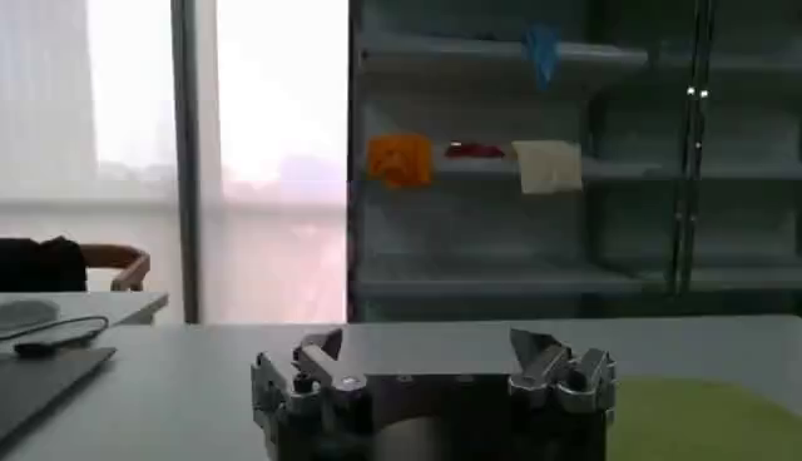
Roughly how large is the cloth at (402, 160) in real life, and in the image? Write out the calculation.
Actual size ≈ 17.8 cm
Edge pixels: (369, 160), (431, 160)
Size in pixels = 431 - 369 = 62 px
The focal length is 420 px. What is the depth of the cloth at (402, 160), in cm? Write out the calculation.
Depth = focal length · actual size / size in pixels = 420 · 17.8 / 62 = 120.6 cm
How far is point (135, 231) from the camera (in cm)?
171.9
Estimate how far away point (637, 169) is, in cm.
127.8
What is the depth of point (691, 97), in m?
1.16
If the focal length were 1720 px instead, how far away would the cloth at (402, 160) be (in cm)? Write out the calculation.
Depth = focal length · actual size / size in pixels = 1720 · 17.8 / 62 = 493.8 cm
